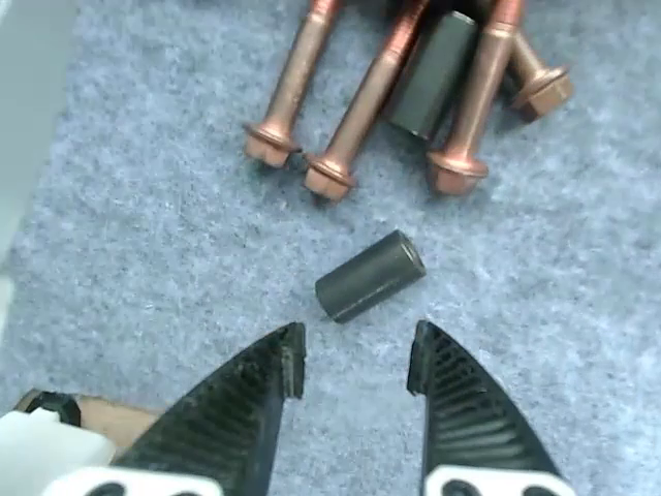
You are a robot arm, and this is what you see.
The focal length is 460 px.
In real life, the loose sleeve at (x=371, y=275) is about 3.6 centimetres long.
The dark sleeve at (x=433, y=75) lies at roughly 13.2 centimetres from the camera.
The loose sleeve at (x=371, y=275) is roughly 1.7 centimetres across.
